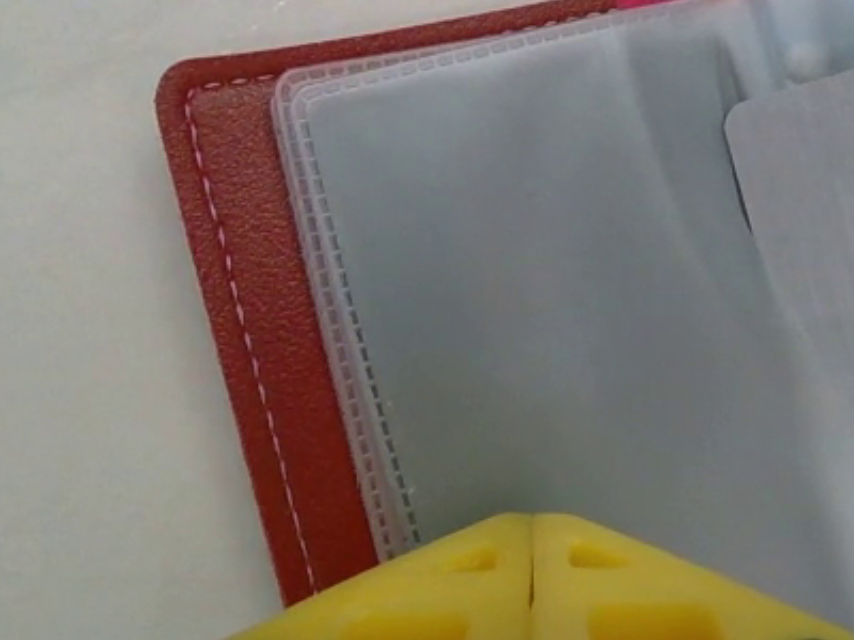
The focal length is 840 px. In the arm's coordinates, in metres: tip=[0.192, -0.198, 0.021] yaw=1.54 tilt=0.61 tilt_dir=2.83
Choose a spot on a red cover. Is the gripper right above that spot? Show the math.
Red cover: at (212, 99)
Going straight down, the gripper lands at: (524, 547)
Offset right in the image ≈ -0.038 m
Offset up in the image ≈ 0.053 m
Image right, in the arm's axes = (cos(yaw), sin(yaw)) = (cos(1.54), sin(1.54)) = (0.031, 1.000)
Image up, in the arm's axes = (-sin(yaw), cos(yaw)) = (-1.000, 0.031)
Move = offset right * image right + offset up * image up = -0.038 * (0.031, 1.000) + 0.053 * (-1.000, 0.031) = (-0.054, -0.036) m
Target = tip + move = (0.192, -0.198) + (-0.054, -0.036) = (0.138, -0.234) m
Length of the move = sqrt((-0.054)^2 + (-0.036)^2) = 0.065 m
Lined up (within 0.02 m)? 0.065 >= 0.02, so no
